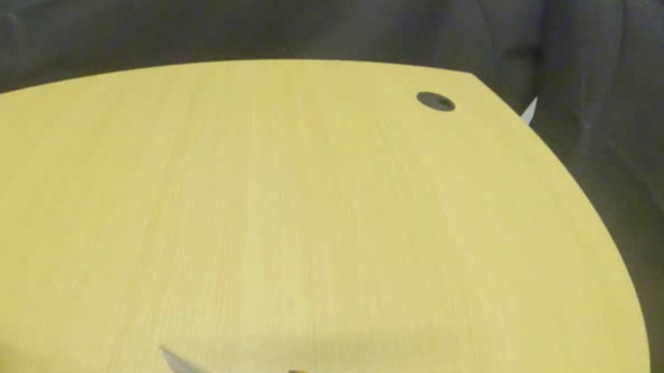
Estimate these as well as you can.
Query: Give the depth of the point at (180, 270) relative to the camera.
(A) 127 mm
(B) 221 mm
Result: (B)
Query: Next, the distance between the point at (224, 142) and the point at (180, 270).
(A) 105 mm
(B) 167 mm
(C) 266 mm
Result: (B)
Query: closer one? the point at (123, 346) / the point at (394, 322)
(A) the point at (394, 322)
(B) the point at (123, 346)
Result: (B)
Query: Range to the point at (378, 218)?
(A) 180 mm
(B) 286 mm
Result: (B)
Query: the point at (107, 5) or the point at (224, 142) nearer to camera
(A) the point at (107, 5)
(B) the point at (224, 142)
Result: (B)
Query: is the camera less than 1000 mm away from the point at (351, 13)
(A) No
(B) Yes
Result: (B)
